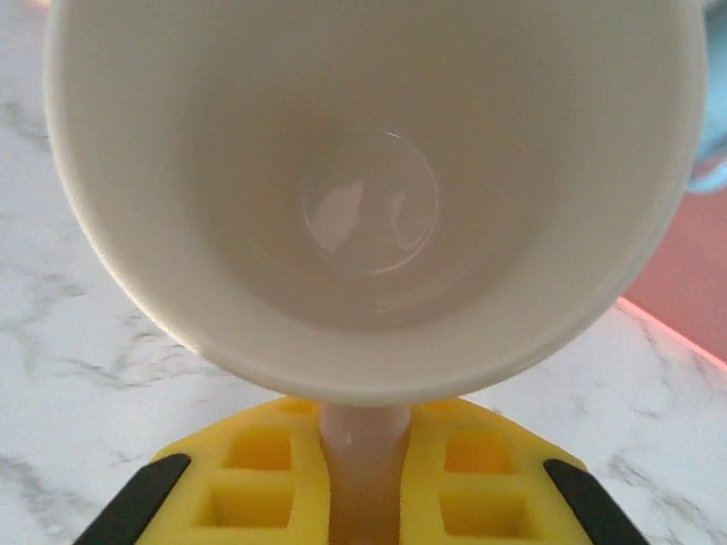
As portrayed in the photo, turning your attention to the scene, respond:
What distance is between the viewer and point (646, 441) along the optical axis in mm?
271

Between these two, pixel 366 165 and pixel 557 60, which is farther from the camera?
pixel 366 165

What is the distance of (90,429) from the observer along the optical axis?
0.222m

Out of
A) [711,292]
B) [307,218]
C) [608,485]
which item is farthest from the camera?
[711,292]

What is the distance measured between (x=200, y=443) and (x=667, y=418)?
0.307 meters

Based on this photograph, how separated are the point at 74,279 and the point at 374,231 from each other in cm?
18.7

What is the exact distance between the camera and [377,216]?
0.127 metres

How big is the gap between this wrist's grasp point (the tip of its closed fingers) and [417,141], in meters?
0.072

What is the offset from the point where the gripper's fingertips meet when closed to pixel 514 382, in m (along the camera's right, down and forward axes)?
(0.089, 0.036, 0.167)

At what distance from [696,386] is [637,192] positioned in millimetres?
297

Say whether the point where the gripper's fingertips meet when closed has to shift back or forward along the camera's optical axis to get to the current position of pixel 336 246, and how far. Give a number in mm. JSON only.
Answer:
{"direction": "forward", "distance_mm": 31}

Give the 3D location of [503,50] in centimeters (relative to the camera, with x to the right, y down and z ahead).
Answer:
(2.7, -4.2, 8.5)

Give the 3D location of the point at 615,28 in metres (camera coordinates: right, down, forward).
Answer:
(0.037, -0.036, 0.065)

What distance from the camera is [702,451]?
0.276 meters

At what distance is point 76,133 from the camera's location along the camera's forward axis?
60 mm

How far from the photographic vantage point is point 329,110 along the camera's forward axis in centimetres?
11.5

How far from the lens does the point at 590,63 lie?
7.0 centimetres

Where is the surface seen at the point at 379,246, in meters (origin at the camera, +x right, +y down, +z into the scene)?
(0.005, -0.007, 0.126)

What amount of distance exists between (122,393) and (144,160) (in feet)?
0.647

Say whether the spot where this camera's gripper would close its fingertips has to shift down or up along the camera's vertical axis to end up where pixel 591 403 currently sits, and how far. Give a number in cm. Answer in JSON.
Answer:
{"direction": "down", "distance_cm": 5.1}

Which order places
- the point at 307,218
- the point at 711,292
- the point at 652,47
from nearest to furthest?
the point at 652,47 < the point at 307,218 < the point at 711,292

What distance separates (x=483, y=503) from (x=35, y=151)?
279 mm

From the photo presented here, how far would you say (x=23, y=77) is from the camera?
9.51 inches

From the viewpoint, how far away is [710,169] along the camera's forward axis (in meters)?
0.259

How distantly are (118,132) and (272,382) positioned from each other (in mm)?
45

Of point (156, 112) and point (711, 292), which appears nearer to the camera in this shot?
point (156, 112)

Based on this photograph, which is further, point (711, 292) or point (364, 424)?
point (711, 292)
